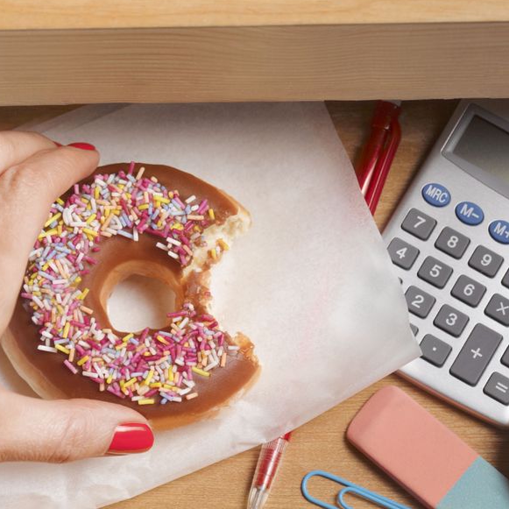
- the depth at the bitten doughnut at (109, 256)? Round it.
- About 51cm.
- Let's figure out how wide the bitten doughnut at (109, 256) is. Round it.
- About 9cm.
